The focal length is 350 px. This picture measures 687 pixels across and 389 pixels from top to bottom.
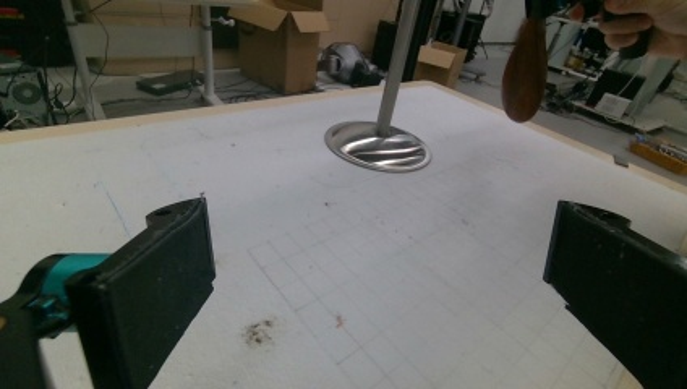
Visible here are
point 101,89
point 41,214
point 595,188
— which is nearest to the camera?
point 41,214

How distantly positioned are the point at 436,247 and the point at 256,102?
1.240 ft

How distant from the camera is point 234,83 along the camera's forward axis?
94.86 inches

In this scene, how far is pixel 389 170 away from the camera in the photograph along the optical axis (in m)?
0.438

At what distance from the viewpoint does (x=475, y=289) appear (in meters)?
0.294

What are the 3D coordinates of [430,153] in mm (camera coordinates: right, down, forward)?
(121, -58, 494)

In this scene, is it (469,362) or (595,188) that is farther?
(595,188)

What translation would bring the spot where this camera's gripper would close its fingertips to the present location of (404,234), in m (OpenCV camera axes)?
(0.049, 0.031, 0.226)

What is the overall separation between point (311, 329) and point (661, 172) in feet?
10.262

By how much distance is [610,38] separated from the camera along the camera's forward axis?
1.258 ft

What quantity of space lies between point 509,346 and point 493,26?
4967 millimetres

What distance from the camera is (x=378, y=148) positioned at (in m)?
0.473

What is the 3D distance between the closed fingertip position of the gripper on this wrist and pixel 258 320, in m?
0.161

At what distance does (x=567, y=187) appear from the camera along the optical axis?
485mm

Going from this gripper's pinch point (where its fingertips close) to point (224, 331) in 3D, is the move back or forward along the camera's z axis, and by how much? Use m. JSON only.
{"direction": "forward", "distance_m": 0.113}

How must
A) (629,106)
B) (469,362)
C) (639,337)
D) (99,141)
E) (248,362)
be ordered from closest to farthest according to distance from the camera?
(639,337), (248,362), (469,362), (99,141), (629,106)

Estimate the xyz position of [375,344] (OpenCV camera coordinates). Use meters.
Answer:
(0.021, 0.101, 0.237)

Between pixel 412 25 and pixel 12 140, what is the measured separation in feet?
1.495

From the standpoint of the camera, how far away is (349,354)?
22.8cm

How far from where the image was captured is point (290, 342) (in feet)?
0.746

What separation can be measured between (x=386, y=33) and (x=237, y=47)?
132.0 cm

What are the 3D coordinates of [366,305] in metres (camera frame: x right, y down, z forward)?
(0.017, 0.083, 0.262)

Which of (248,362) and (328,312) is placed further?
(328,312)

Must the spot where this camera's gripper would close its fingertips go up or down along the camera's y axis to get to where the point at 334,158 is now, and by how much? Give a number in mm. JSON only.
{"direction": "up", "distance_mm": 54}

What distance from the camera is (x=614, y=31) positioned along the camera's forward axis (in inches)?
14.54

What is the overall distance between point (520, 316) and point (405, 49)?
0.317 metres
